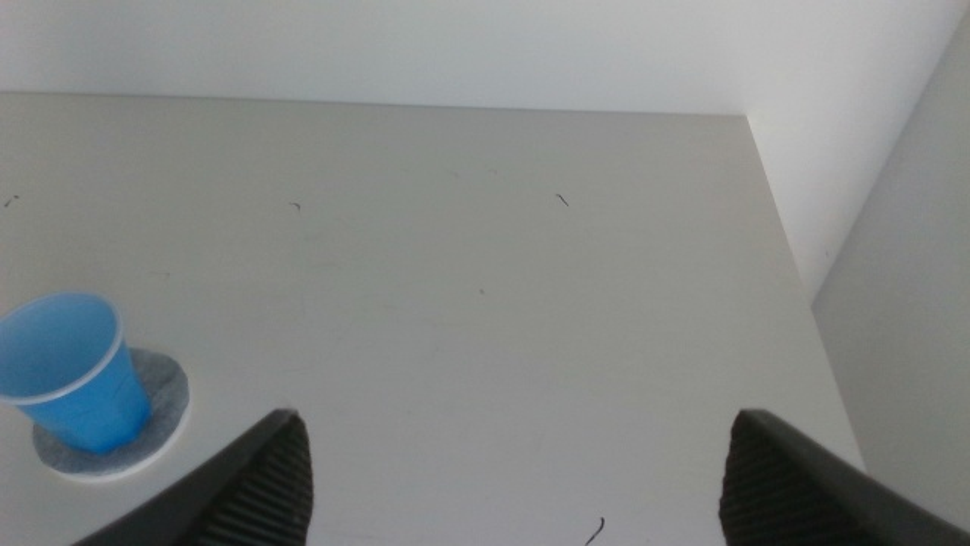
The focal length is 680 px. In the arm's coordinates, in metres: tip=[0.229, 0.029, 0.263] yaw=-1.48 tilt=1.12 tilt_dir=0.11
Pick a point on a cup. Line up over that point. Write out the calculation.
Cup: pixel (68, 369)
Going straight down, the gripper lands: below the image
Gap right in the image ≈ -0.236 m
Gap up in the image ≈ 0.158 m
Image right, in the arm's axes = (cos(yaw), sin(yaw)) = (cos(-1.48), sin(-1.48)) = (0.091, -0.996)
Image up, in the arm's axes = (-sin(yaw), cos(yaw)) = (0.996, 0.091)
Move = gap right × image right + gap up × image up = -0.236 × (0.091, -0.996) + 0.158 × (0.996, 0.091) = (0.136, 0.249) m
Goal = tip + move = (0.229, 0.029) + (0.136, 0.249) = (0.365, 0.278) m
Length of the move = √(0.136² + 0.249²) = 0.284 m
Lined up before moving (within 0.02 m)? 0.284 ≥ 0.02, so no
